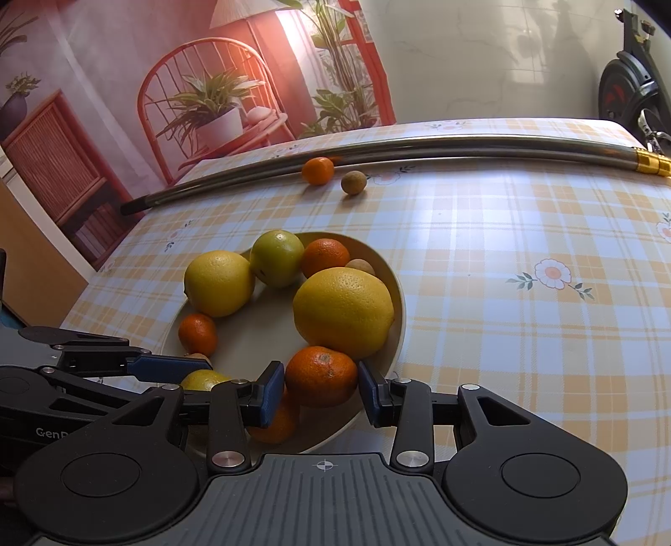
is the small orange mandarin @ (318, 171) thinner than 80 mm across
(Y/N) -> Y
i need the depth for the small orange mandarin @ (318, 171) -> 362 mm
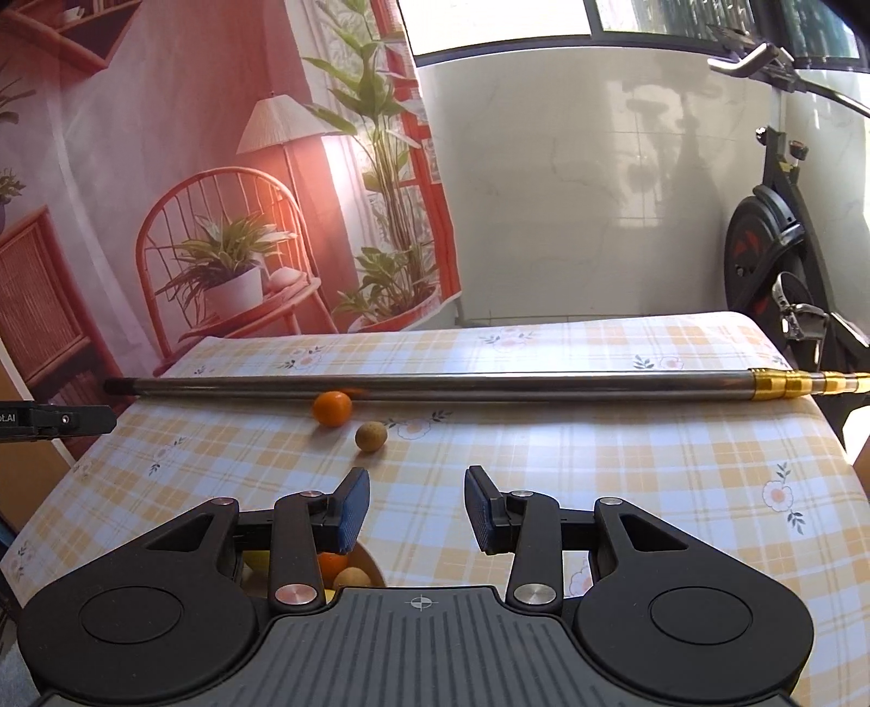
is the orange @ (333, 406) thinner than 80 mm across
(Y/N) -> Y
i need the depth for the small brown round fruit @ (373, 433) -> 355 mm
